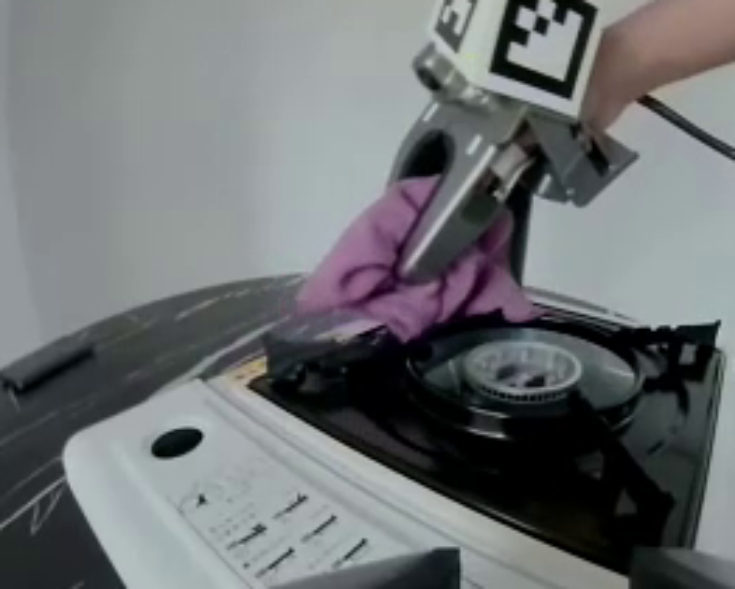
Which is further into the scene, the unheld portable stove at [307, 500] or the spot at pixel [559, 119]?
the spot at pixel [559, 119]

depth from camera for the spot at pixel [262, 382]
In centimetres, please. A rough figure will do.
24 centimetres

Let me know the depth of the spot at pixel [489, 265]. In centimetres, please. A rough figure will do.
29 centimetres

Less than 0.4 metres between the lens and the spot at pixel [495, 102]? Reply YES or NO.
YES

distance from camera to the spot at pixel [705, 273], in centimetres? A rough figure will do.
119 centimetres

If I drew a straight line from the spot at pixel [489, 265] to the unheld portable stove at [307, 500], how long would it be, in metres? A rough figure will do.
0.20 metres

